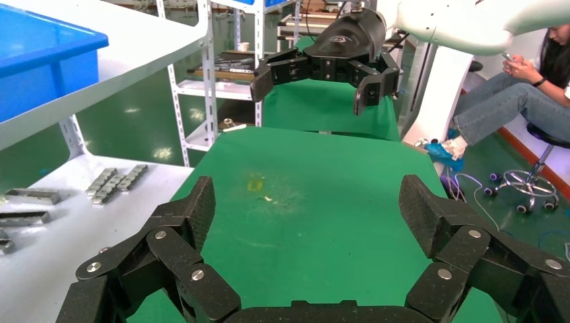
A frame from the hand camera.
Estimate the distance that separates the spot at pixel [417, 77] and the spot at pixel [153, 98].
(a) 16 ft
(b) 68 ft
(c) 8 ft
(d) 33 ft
(c) 8 ft

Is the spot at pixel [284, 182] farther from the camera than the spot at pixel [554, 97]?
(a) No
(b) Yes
(a) No

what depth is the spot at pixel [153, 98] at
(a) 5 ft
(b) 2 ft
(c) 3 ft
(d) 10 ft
(d) 10 ft

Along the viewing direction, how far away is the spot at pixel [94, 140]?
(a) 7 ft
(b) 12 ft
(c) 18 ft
(a) 7 ft

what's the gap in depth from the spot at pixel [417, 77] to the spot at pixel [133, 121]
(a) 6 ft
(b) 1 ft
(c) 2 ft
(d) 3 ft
(c) 2 ft

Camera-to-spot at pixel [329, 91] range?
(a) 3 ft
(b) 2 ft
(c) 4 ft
(c) 4 ft

